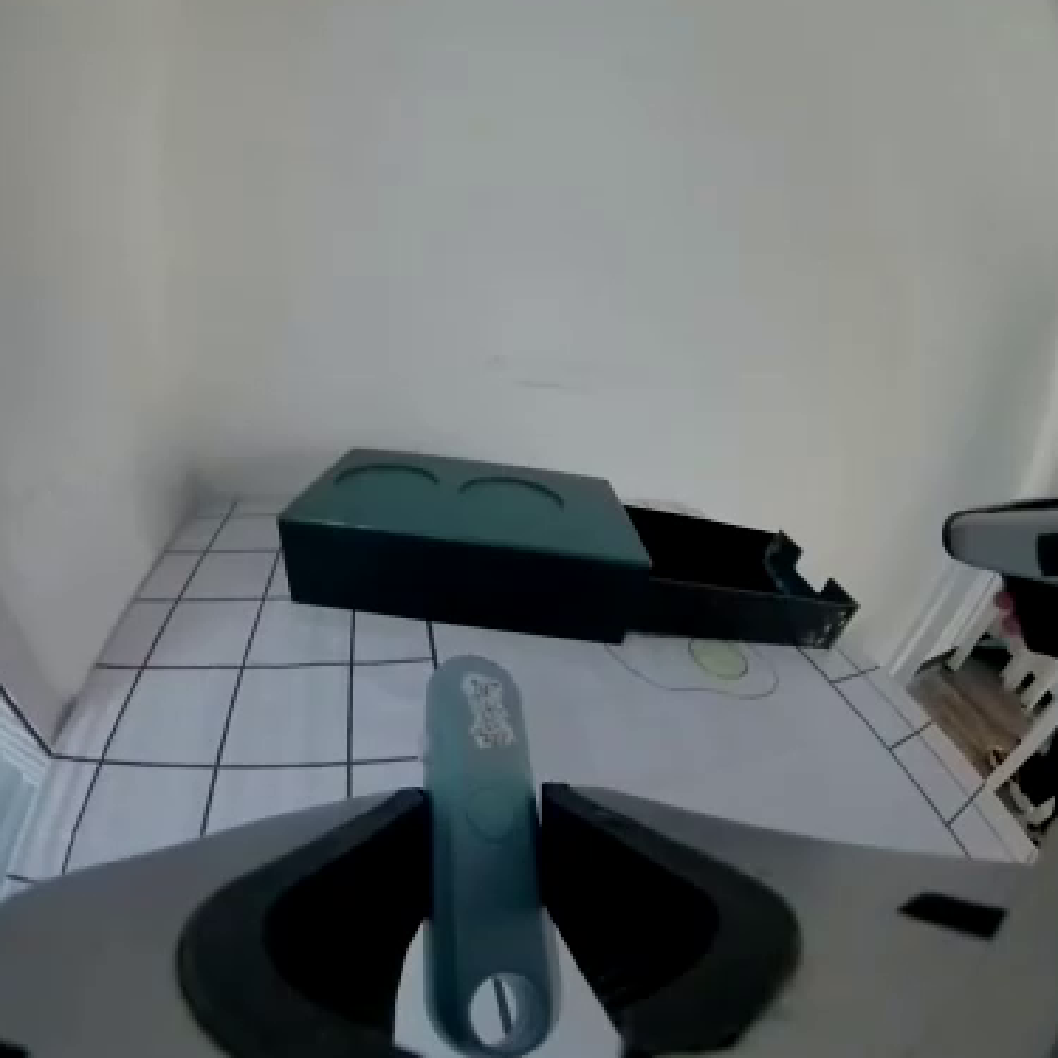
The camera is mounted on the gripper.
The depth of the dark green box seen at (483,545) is 10.0 inches.
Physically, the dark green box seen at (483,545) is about 9.2 inches in length.
